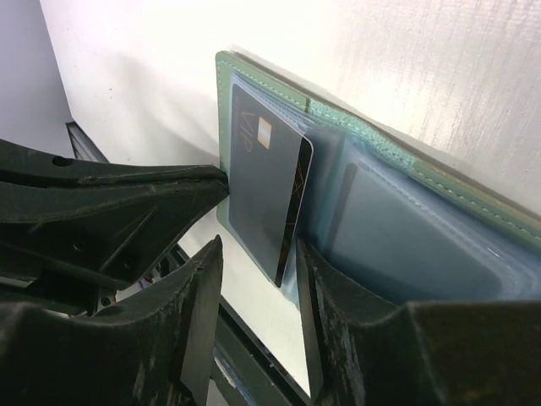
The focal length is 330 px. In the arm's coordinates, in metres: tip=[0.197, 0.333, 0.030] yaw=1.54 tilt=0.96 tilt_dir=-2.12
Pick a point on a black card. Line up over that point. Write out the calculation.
Black card: pixel (271, 152)
Where the gripper would land: (278, 240)
Error right in the picture ≈ -0.004 m
Error up in the picture ≈ 0.042 m
Picture right, in the arm's axes = (cos(yaw), sin(yaw)) = (cos(1.54), sin(1.54)) = (0.031, 1.000)
Picture up, in the arm's axes = (-sin(yaw), cos(yaw)) = (-1.000, 0.031)
Move = error right × picture right + error up × picture up = -0.004 × (0.031, 1.000) + 0.042 × (-1.000, 0.031) = (-0.042, -0.003) m
Target = tip + move = (0.197, 0.333) + (-0.042, -0.003) = (0.155, 0.330) m
Length of the move = √((-0.042)² + (-0.003)²) = 0.042 m
Lined up already (within 0.02 m)? 0.042 ≥ 0.02, so no
